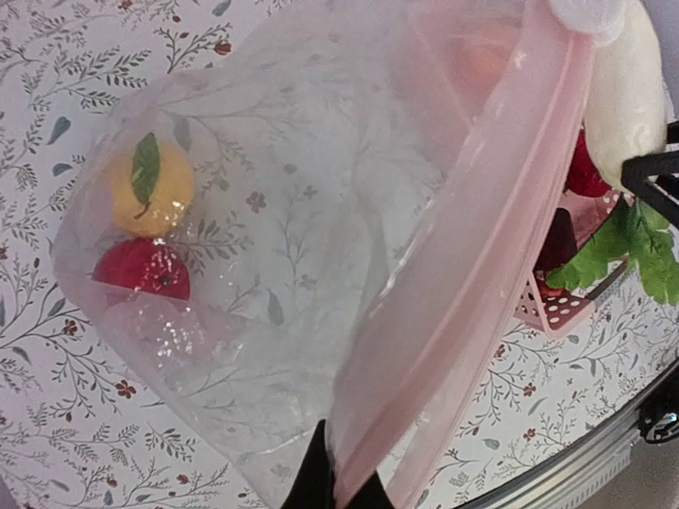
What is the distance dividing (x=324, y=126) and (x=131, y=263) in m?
0.196

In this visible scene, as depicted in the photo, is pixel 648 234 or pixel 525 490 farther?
pixel 525 490

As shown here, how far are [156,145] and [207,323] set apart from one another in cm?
15.6

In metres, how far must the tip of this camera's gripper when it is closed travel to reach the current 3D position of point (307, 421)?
0.233

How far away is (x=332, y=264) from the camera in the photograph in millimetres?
307

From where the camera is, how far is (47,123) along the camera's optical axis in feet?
0.834

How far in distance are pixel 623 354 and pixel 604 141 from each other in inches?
15.27

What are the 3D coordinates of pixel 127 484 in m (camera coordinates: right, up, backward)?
(-0.209, -0.235, -0.269)

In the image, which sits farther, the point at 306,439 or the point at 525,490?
the point at 525,490

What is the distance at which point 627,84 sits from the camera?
0.134 meters

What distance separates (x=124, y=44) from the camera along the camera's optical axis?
10.51 inches

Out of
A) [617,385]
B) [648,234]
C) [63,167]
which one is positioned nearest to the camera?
[648,234]

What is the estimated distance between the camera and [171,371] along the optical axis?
0.279 metres

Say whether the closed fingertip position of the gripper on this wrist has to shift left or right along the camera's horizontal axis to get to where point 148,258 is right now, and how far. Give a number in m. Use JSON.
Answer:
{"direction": "left", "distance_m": 0.139}

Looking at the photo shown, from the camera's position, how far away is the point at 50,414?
255 millimetres

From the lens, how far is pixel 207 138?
28.6 cm

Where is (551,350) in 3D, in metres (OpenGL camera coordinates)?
(0.244, -0.114, -0.351)

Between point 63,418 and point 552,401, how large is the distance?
535mm

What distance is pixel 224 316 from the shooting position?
0.291m

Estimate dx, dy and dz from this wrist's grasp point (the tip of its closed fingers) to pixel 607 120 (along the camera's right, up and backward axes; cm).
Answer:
(15.2, 12.5, -6.1)

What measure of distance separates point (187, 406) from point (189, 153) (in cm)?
22.1

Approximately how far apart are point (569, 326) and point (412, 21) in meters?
0.316

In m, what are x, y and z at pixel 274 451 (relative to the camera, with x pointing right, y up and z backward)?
(-0.057, -0.185, -0.295)

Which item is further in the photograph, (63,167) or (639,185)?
(63,167)

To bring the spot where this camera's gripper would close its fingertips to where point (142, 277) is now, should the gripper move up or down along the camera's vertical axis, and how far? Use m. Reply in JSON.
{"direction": "up", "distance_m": 0.032}

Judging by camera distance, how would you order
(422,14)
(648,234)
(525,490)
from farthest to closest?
1. (525,490)
2. (422,14)
3. (648,234)

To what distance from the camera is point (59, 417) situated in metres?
0.257
